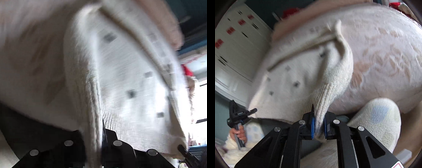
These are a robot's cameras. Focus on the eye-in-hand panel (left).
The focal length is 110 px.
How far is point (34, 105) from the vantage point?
0.412ft

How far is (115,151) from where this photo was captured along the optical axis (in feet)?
0.23

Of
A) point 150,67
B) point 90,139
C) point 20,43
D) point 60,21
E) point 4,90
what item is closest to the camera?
point 90,139

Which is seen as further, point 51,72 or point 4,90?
point 51,72

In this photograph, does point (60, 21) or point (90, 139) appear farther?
point (60, 21)

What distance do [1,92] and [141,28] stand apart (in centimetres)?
62.1

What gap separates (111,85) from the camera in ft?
0.74

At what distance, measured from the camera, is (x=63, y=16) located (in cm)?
20.2

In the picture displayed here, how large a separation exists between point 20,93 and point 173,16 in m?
1.89

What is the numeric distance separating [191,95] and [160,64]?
1.71 metres

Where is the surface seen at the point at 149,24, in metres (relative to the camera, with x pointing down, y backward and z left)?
(-0.466, -0.753, -0.363)

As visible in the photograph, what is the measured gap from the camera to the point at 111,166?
0.06m

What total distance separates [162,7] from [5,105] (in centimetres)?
168.4

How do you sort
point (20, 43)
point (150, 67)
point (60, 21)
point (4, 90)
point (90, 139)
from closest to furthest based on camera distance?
point (90, 139) → point (4, 90) → point (20, 43) → point (60, 21) → point (150, 67)

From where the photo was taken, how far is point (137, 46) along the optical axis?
0.39m

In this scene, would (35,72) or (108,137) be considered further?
(35,72)

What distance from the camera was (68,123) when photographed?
0.15m

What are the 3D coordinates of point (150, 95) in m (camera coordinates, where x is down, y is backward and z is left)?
(0.033, -0.340, -0.150)

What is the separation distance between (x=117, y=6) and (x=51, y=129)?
54.1 cm

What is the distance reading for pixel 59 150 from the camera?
6.2cm

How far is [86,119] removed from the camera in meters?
0.09

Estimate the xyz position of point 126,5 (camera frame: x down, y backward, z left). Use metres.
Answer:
(-0.477, -0.559, -0.149)

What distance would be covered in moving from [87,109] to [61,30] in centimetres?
17.0
